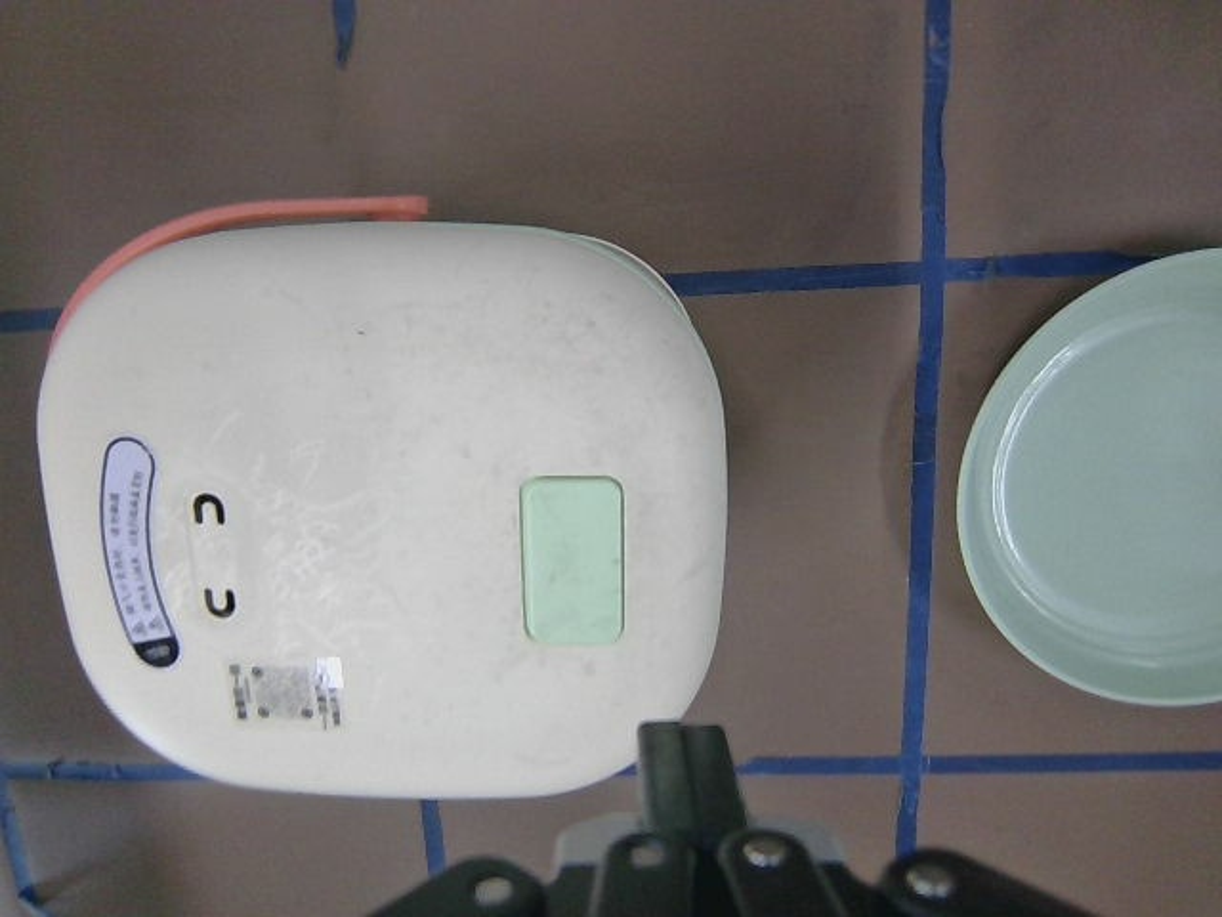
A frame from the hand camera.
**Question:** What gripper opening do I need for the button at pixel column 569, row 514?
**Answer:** ~1.0 in

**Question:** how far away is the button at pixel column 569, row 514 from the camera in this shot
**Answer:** ~8.6 in

